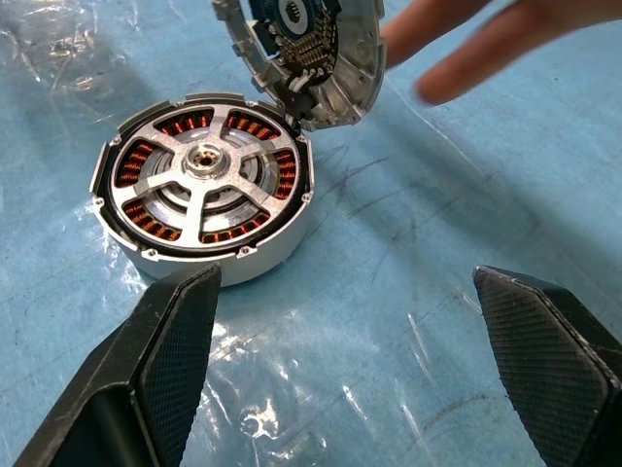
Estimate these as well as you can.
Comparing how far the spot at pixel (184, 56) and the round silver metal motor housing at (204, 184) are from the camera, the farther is the spot at pixel (184, 56).
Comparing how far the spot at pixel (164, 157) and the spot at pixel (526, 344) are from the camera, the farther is the spot at pixel (164, 157).
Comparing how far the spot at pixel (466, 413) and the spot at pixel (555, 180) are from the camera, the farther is the spot at pixel (555, 180).
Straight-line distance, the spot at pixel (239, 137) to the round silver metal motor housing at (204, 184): 1.4 inches.
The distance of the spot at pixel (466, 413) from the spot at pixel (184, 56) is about 10.5 inches.
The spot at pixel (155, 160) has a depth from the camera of 6.7 inches.
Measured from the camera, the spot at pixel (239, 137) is 7.2 inches away.
